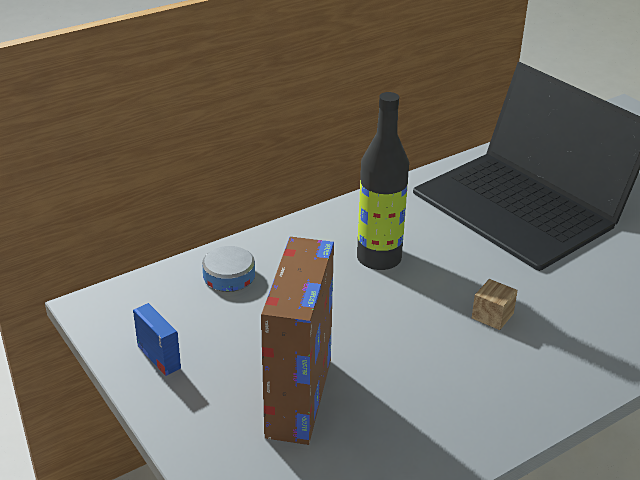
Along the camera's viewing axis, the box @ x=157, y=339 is 1.36 metres out.
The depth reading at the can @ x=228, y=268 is 1.54 metres.
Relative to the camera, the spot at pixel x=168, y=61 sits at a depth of 1.82 metres.
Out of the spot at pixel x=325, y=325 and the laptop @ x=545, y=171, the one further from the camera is the laptop @ x=545, y=171.
